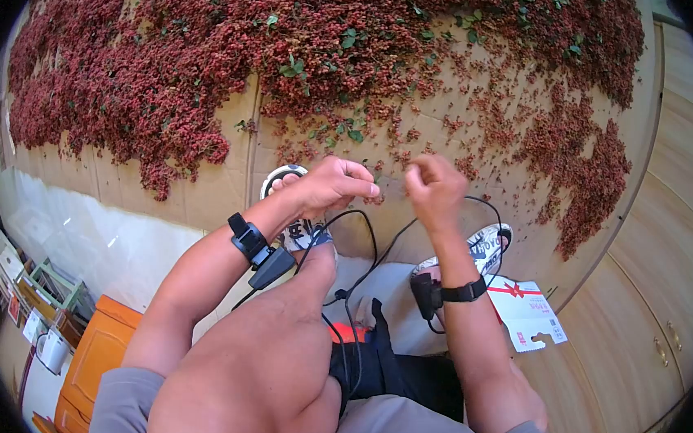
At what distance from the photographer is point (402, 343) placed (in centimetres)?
80.0

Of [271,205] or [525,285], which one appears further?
[525,285]

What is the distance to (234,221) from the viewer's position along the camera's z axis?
1.024 feet

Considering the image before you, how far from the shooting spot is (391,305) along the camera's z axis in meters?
0.693

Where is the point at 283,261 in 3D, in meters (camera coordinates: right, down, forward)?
(-0.084, 0.060, 0.324)

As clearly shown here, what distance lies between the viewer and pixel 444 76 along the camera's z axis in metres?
0.370

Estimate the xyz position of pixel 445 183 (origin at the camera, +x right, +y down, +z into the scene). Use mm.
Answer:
(134, -44, 323)

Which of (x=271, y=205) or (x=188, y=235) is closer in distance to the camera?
(x=271, y=205)

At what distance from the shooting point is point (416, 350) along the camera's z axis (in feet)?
2.774

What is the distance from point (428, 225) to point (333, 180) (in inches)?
5.77

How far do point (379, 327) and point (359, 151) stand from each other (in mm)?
349

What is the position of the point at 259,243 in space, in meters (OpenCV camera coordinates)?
(-0.111, 0.034, 0.308)

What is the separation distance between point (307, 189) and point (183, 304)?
219 mm

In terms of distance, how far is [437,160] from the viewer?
336mm

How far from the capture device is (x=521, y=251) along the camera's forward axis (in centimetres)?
60.6

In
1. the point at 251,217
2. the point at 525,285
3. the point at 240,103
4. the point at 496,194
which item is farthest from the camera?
the point at 525,285

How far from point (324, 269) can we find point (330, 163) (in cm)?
18.4

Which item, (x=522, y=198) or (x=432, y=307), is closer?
(x=432, y=307)

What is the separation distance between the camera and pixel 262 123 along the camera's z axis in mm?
399

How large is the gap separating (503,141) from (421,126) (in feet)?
0.610

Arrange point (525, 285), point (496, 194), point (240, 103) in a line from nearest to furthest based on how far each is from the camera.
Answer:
point (240, 103) < point (496, 194) < point (525, 285)

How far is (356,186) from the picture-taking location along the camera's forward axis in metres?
0.346

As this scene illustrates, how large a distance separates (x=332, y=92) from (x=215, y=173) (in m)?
0.271
